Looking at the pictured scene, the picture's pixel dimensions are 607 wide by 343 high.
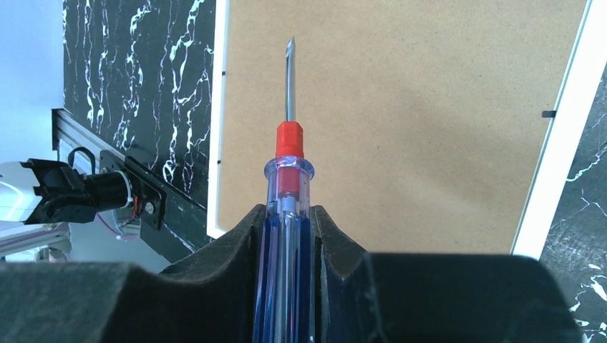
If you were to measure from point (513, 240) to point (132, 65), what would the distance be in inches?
21.08

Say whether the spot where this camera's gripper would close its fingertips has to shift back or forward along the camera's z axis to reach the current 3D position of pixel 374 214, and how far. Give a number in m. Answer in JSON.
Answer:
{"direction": "forward", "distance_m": 0.131}

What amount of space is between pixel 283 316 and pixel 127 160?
1.709ft

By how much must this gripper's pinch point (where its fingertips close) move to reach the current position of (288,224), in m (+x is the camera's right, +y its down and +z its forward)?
(0.002, 0.002, -0.026)

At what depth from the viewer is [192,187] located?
1.437ft

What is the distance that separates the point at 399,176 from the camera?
0.861ft

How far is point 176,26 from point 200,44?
56mm

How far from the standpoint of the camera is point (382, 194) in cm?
27.3

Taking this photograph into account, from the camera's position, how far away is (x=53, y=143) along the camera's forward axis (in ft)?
2.254

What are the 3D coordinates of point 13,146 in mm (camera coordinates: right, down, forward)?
(-598, -59, 633)

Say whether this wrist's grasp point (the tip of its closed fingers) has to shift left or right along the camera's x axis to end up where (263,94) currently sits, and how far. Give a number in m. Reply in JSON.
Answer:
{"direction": "left", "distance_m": 0.036}

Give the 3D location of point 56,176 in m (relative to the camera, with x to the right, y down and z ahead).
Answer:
(-0.337, 0.002, 0.418)

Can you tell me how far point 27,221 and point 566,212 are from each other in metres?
0.569

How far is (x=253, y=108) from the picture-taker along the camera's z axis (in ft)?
1.120

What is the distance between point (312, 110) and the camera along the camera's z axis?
30.0 centimetres

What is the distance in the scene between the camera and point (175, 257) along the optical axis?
48.8 cm

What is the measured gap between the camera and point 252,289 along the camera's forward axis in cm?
9.9

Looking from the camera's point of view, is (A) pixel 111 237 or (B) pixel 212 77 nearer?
(B) pixel 212 77

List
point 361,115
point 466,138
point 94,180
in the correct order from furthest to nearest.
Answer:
point 94,180
point 361,115
point 466,138

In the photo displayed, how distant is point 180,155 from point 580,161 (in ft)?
1.418

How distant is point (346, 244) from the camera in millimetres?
93

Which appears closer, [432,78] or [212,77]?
[432,78]

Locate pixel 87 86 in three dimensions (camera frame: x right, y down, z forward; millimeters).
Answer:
(-403, -164, 572)

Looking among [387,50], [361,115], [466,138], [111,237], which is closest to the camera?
[466,138]

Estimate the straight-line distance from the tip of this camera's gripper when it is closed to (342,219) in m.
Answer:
0.160

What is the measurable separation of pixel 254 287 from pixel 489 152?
0.655ft

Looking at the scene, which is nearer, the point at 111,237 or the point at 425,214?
the point at 425,214
